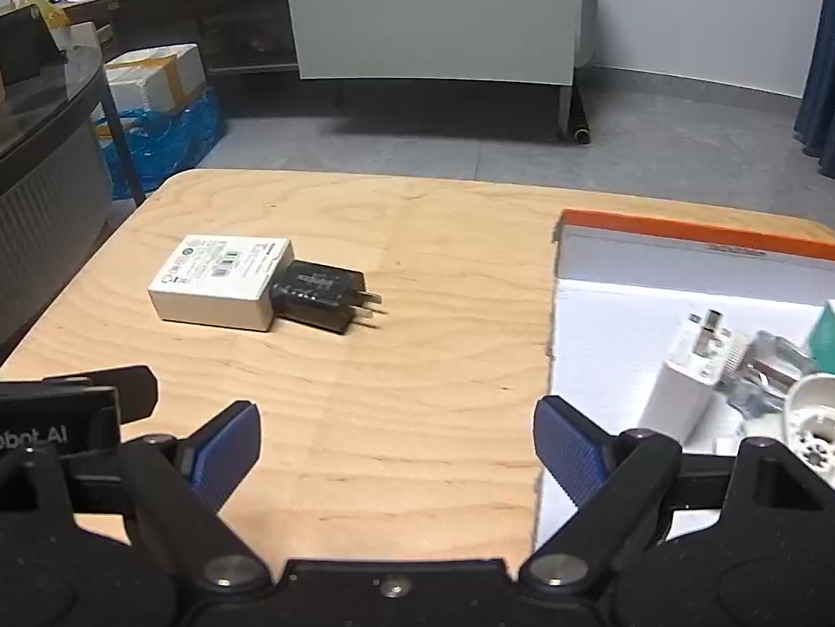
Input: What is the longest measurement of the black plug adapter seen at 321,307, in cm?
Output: It measures roughly 5.4 cm.
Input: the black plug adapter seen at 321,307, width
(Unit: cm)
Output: 3.6 cm, roughly.
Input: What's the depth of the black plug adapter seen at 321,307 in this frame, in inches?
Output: The camera is 11.8 in from the black plug adapter seen at 321,307.
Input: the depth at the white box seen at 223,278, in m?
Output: It's 0.310 m away.
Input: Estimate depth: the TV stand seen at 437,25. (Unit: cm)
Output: About 102.9 cm from the camera.
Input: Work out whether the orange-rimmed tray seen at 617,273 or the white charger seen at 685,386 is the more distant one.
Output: the orange-rimmed tray
